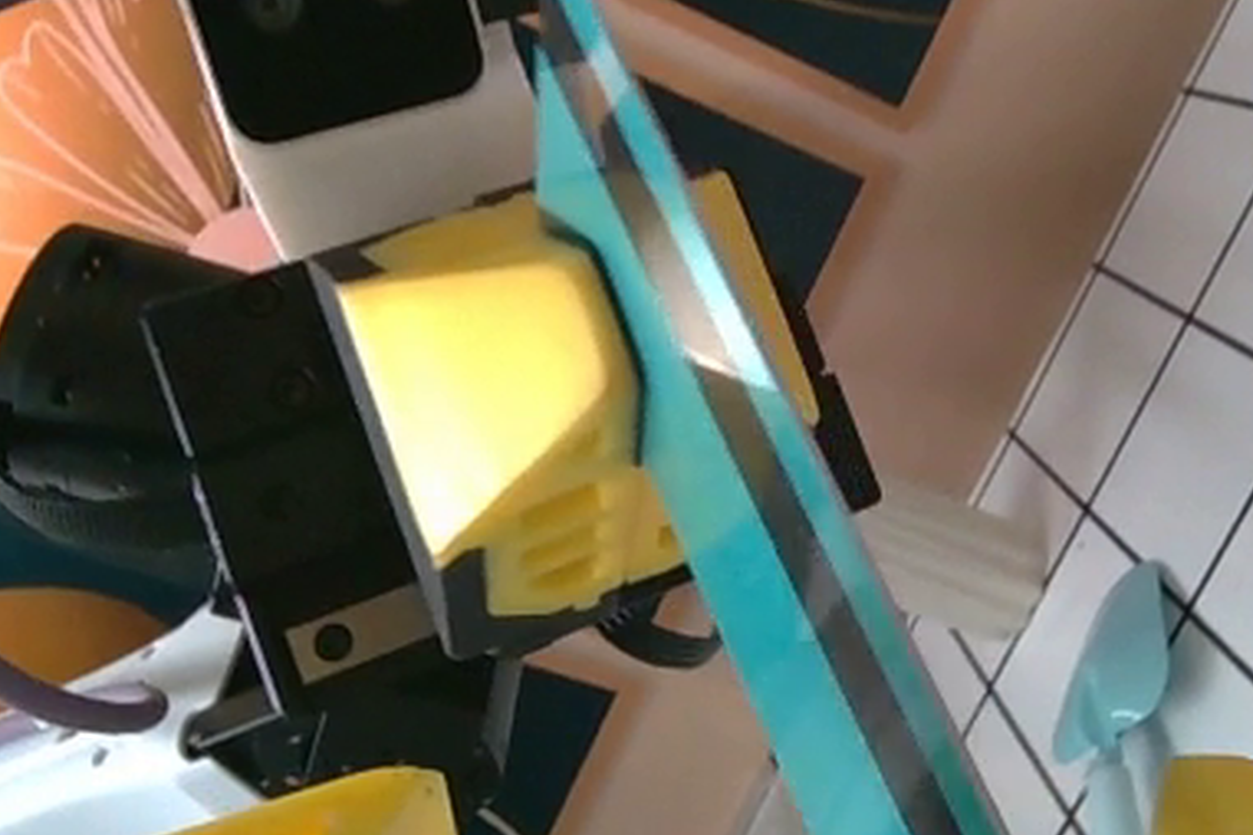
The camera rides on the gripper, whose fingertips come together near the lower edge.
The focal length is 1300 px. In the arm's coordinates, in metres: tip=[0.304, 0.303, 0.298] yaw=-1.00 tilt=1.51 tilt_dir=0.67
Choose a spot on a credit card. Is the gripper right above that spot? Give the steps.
Credit card: pixel (777, 570)
Going straight down, the gripper lands: right of the image
Gap right in the image ~ 0.009 m, ignoring height (the point only appears left of the landing spot because of the viewpoint)
Gap up in the image ~ 0.016 m
Image right, in the arm's axes = (cos(yaw), sin(yaw)) = (cos(-1.00), sin(-1.00)) = (0.540, -0.841)
Image up, in the arm's axes = (-sin(yaw), cos(yaw)) = (0.841, 0.540)
Move = gap right * image right + gap up * image up = 0.009 * (0.540, -0.841) + 0.016 * (0.841, 0.540) = (0.018, 0.001) m
New position = tip + move = (0.304, 0.303) + (0.018, 0.001) = (0.322, 0.304) m
Length of the move = sqrt(0.018**2 + 0.001**2) = 0.018 m
Lined up (within 0.02 m)? 0.018 < 0.02, so yes
